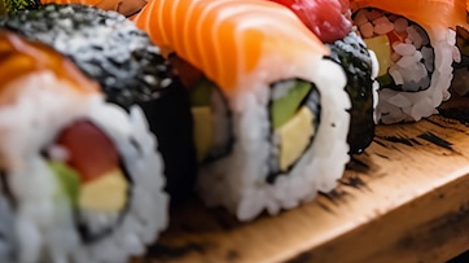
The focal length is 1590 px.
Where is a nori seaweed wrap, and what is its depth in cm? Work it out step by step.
Position in the image: (121, 74)
Opposite edges: (51, 4), (196, 167)
Apparent size = sqrt((196 - 51)^2 + (167 - 4)^2) = 218 px
Actual size ≈ 4.7 cm
Distance from the camera = focal length * actual size / apparent size = 1590 * 4.7 / 218 = 34.3 cm
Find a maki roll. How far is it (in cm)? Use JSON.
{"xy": [253, 99], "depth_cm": 33.9}
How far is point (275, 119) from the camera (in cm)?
34.4
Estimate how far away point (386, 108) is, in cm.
38.4
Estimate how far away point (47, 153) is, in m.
0.323
